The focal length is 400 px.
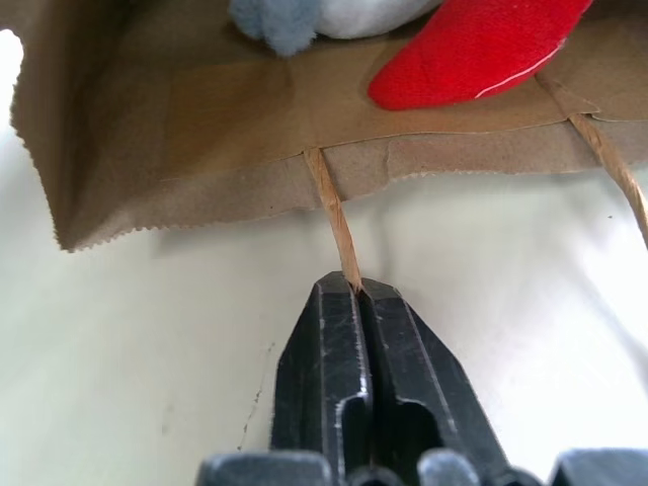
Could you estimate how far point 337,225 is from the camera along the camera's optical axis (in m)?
0.100

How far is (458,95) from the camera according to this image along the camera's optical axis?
0.355 feet

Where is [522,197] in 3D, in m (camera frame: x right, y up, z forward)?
(0.063, 0.014, 0.121)

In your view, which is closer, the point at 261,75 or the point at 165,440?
the point at 165,440

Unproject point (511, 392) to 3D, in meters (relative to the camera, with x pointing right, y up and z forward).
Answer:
(0.046, -0.035, 0.094)

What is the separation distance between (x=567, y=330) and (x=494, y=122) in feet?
0.195

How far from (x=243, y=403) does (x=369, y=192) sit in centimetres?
6.3

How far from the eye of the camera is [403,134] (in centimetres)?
11.3

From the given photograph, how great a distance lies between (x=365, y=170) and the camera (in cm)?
11.0

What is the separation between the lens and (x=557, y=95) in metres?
0.116

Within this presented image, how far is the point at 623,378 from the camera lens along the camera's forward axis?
0.306ft

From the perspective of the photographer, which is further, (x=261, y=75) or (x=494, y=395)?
(x=261, y=75)

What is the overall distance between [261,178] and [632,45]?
0.403 ft

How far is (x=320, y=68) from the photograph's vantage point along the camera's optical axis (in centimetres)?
12.9

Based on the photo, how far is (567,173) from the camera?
0.117 metres

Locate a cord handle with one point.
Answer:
(333, 217)
